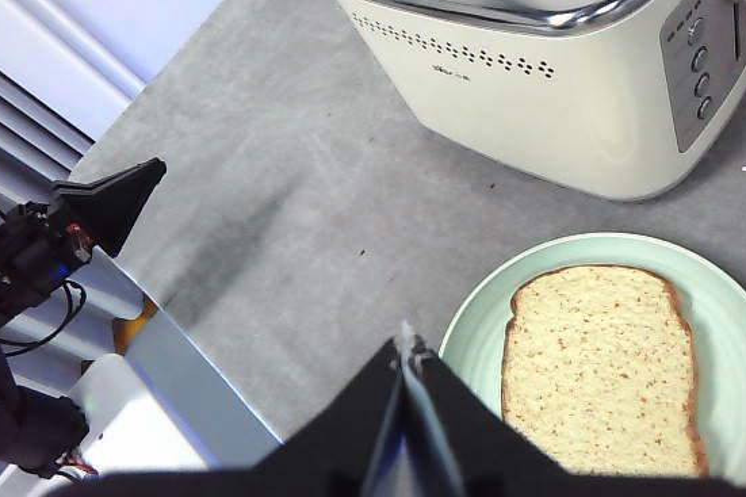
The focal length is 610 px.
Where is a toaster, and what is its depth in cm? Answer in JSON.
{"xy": [574, 46], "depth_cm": 30.2}
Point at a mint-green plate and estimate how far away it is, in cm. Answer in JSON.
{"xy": [745, 398], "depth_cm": 33.7}
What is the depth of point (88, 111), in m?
1.337
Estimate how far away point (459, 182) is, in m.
0.507
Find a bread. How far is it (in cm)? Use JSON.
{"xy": [599, 371], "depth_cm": 36.1}
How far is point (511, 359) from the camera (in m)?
0.391
